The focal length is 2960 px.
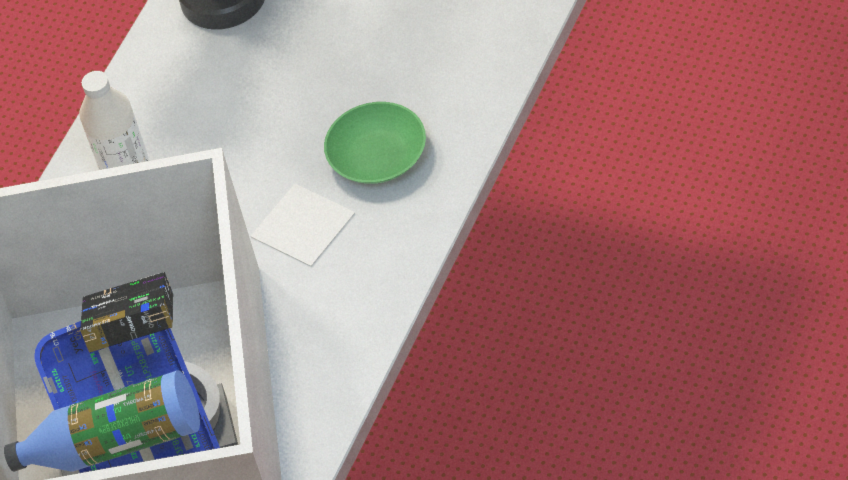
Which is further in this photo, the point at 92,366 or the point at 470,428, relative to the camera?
the point at 470,428

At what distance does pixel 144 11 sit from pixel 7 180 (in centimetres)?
75.2

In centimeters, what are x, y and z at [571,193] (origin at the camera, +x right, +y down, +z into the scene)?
(20.8, -6.5, 416.8)

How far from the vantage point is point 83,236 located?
3.286 meters

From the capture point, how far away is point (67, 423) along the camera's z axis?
3.091 meters

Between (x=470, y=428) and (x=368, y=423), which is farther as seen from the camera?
(x=470, y=428)

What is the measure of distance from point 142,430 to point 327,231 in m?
0.426

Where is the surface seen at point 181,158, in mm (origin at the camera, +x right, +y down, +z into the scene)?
(-263, -88, 3211)

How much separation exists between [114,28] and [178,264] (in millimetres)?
1200

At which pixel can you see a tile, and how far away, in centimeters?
(302,225), 341.0 centimeters

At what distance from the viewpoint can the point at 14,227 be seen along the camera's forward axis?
325.9cm

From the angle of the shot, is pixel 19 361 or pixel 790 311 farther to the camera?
pixel 790 311

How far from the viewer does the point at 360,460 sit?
12.950ft

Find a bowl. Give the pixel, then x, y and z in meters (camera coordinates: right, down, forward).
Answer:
(374, 142), at (-0.058, -0.114, 3.468)

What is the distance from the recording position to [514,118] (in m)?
3.466

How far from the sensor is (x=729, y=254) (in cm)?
406.6

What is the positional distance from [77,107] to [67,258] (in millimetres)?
1107

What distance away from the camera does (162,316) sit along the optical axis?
3100 mm

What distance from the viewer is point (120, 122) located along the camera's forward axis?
11.105ft
